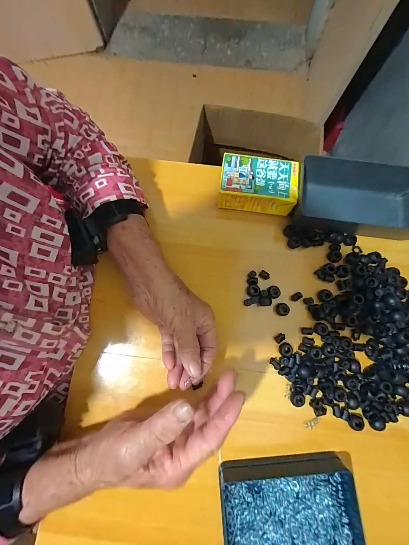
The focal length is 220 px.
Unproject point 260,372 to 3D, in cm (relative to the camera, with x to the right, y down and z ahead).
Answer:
(7.5, 13.3, 29.7)

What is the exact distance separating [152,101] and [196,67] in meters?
0.27

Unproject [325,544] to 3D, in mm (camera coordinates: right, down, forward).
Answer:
(134, 302, 248)

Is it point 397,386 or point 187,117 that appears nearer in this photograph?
point 397,386

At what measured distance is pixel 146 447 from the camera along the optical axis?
175 millimetres

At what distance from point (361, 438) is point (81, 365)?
370 millimetres

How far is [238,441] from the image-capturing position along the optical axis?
0.28 meters

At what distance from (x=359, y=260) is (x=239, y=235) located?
17.1 cm

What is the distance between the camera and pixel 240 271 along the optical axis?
32.4cm

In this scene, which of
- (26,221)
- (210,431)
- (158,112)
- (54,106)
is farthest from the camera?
(158,112)

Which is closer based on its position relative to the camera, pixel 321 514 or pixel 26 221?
pixel 26 221

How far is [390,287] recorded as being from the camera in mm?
298

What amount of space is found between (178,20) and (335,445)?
1.61 metres

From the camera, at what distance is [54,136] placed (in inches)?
9.12

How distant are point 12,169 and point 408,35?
95.0cm

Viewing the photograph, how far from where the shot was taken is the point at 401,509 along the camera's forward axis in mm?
268

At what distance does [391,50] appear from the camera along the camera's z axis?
0.64 meters

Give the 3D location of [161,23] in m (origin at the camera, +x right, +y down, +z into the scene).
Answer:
(-0.202, -1.174, 1.053)

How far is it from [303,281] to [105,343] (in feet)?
0.95

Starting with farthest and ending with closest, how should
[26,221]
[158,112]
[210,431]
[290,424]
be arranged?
1. [158,112]
2. [290,424]
3. [26,221]
4. [210,431]

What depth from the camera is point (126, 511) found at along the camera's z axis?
10.51 inches

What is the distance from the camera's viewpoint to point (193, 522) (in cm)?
26.2

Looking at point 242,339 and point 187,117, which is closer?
point 242,339
